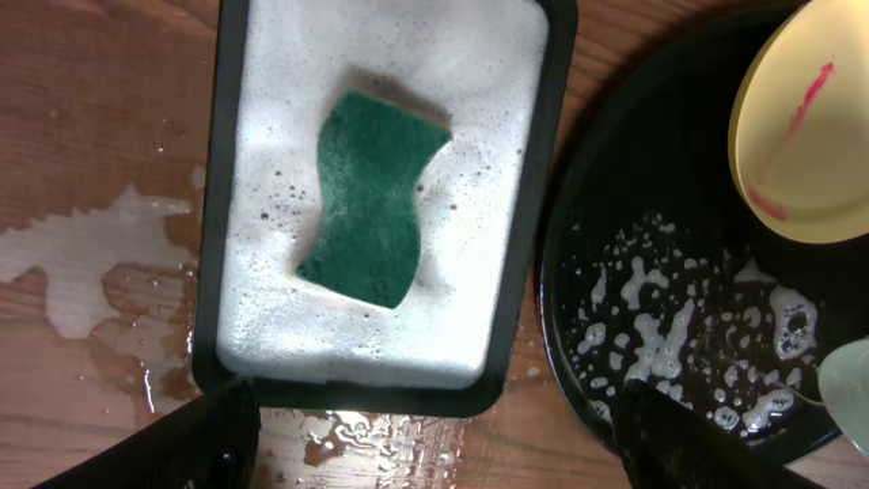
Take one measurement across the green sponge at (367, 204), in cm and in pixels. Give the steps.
Real size ≈ 11.6 cm
Opposite edges: (345, 294), (392, 104)
Size in pixels = √((392 - 345)² + (294 - 104)²) = 196 px
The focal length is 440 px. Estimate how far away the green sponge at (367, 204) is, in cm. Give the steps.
Distance = focal length × real size / size in pixels = 440 × 11.6 / 196 = 26.0 cm
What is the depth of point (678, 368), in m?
0.35
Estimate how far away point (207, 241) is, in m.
0.25
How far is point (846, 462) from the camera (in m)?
0.42
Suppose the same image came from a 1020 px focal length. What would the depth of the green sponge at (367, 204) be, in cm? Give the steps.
Distance = focal length × real size / size in pixels = 1020 × 11.6 / 196 = 60.4 cm
